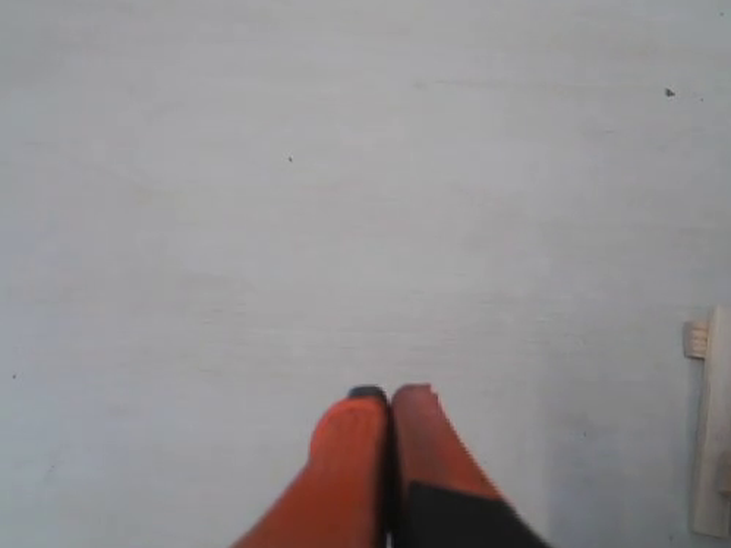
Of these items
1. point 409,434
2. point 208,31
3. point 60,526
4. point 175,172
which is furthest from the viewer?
point 208,31

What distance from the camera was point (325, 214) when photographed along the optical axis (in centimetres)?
34.9

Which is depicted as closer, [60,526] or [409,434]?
[409,434]

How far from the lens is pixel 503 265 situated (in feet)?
1.190

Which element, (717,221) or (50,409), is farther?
(717,221)

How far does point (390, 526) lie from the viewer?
0.107 metres

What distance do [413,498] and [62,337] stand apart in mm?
263

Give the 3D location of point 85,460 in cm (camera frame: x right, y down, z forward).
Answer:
(-11.3, 7.6, 30.1)

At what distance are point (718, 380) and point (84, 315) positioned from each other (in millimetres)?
305

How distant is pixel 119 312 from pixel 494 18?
25.5 centimetres

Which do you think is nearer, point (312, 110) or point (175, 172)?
point (175, 172)

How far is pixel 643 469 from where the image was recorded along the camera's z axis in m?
0.351

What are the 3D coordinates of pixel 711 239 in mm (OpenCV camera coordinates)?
(190, -19, 393)

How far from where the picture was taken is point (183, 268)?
329mm

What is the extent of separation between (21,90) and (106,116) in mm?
38

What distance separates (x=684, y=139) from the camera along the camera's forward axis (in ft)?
1.337

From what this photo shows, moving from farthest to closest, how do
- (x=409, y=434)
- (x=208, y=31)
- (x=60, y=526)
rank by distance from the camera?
(x=208, y=31)
(x=60, y=526)
(x=409, y=434)

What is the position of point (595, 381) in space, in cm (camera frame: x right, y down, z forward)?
(11.4, 5.3, 35.8)

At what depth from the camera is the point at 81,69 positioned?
34.2 centimetres

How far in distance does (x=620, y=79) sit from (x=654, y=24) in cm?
4.9

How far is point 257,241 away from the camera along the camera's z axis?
33.9 centimetres

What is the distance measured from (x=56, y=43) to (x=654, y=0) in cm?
33.6

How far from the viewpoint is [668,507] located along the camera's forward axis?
0.349 m
